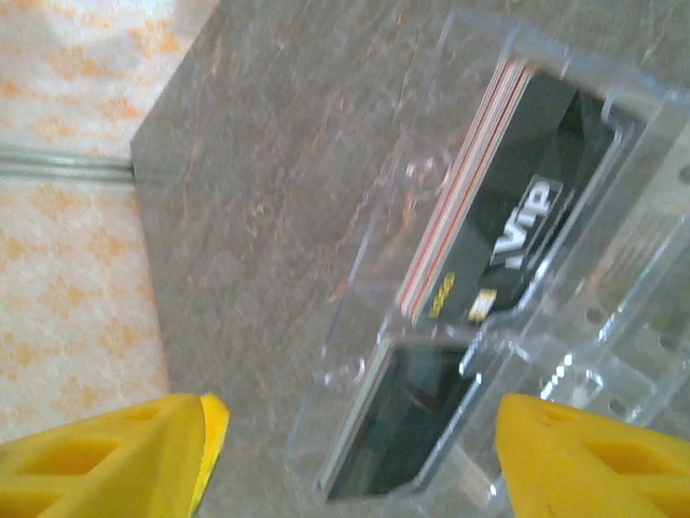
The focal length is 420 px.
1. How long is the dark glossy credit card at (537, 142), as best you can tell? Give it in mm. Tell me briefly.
Maybe 84 millimeters.
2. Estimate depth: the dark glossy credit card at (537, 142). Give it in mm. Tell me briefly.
Approximately 124 millimeters.
